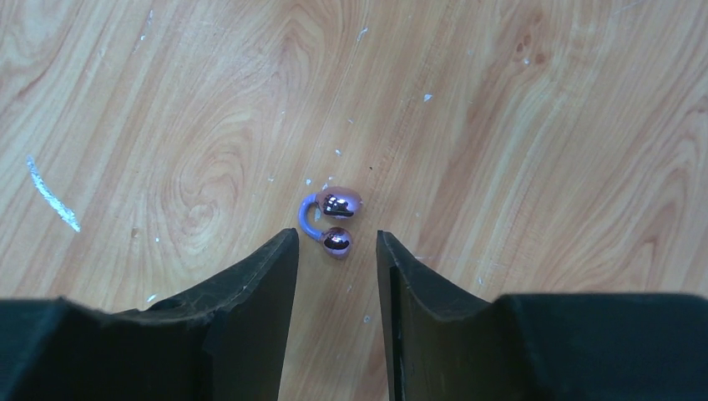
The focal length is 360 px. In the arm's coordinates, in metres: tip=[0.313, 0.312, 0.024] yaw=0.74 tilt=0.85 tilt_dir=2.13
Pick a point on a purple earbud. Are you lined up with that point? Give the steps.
Purple earbud: at (337, 200)
Spot straight below the gripper: (334, 240)
Offset right in the picture ≈ 0.002 m
Offset up in the picture ≈ 0.017 m
Picture right, in the arm's axes = (cos(yaw), sin(yaw)) = (cos(0.74), sin(0.74)) = (0.738, 0.674)
Picture up, in the arm's axes = (-sin(yaw), cos(yaw)) = (-0.674, 0.738)
Move = offset right × picture right + offset up × picture up = 0.002 × (0.738, 0.674) + 0.017 × (-0.674, 0.738) = (-0.010, 0.014) m
Goal = tip + move = (0.313, 0.312) + (-0.010, 0.014) = (0.303, 0.326) m
Length of the move = √((-0.010)² + 0.014²) = 0.017 m
Lined up (within 0.02 m)? 0.017 < 0.02, so yes
